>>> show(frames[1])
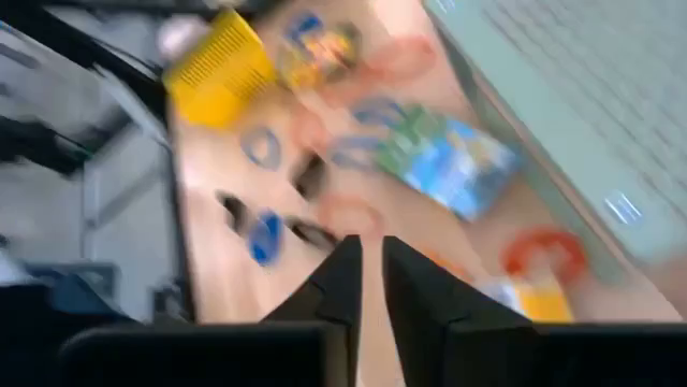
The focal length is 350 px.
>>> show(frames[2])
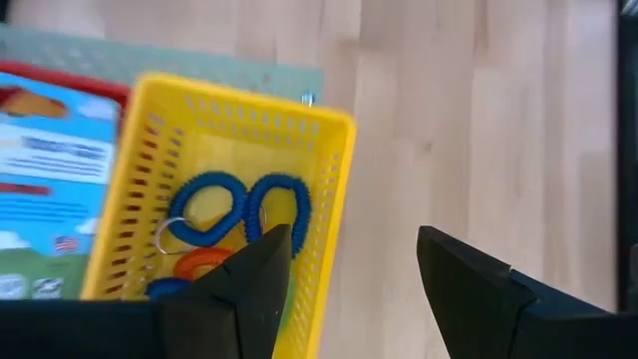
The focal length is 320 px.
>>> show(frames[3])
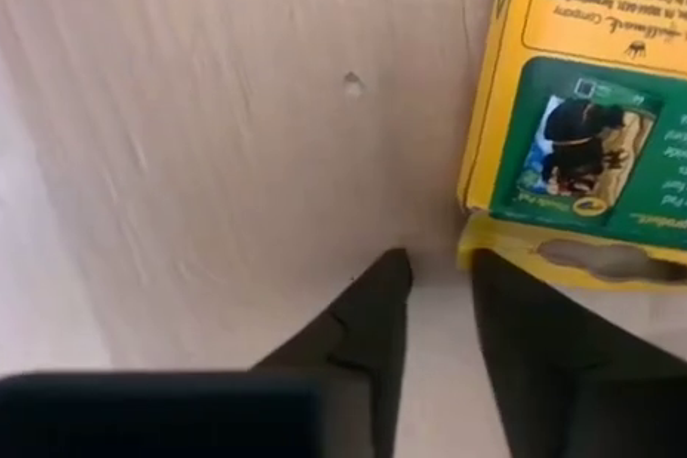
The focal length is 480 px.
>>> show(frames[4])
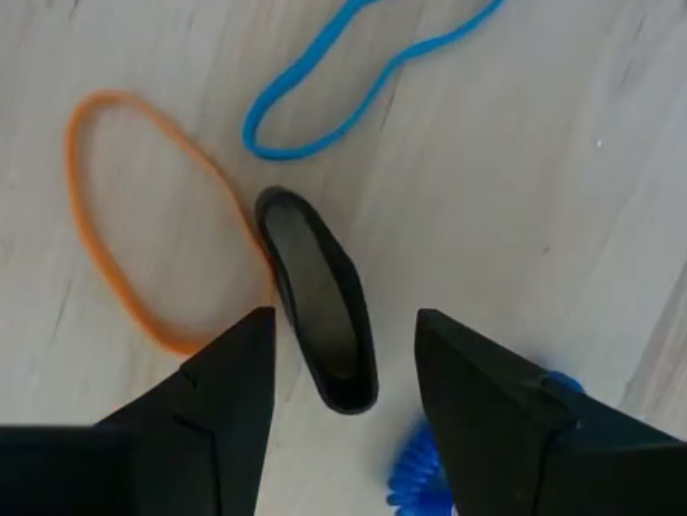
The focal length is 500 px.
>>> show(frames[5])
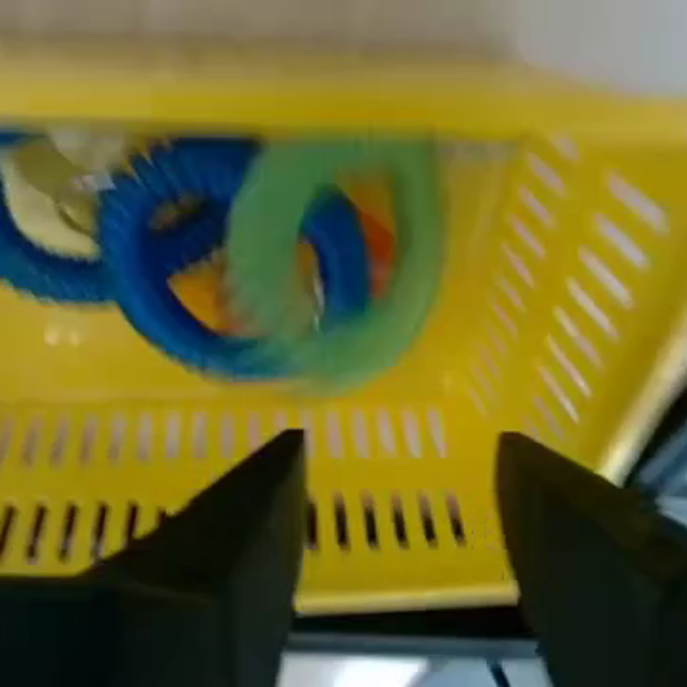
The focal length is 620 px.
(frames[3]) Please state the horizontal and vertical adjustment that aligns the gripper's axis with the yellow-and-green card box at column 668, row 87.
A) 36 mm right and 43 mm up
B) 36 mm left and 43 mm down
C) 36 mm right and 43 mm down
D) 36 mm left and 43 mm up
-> A)
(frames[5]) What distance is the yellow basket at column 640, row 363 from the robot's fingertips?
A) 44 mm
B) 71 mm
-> A)
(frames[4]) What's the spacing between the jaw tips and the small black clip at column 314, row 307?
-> 23 mm.
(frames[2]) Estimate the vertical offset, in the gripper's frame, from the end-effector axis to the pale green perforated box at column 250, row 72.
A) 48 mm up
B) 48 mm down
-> A)
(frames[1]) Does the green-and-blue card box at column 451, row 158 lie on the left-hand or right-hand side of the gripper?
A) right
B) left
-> A)
